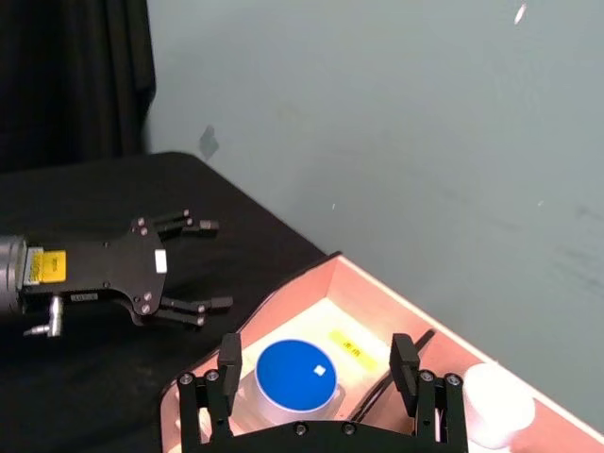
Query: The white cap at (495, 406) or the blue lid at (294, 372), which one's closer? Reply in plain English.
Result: For the blue lid at (294, 372) versus the white cap at (495, 406), closer to the camera is the white cap.
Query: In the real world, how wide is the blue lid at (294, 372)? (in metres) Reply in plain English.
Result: For the blue lid at (294, 372), the width is 0.050 metres.
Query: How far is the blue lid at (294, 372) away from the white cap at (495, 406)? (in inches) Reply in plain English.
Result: The blue lid at (294, 372) and the white cap at (495, 406) are 4.5 inches apart.
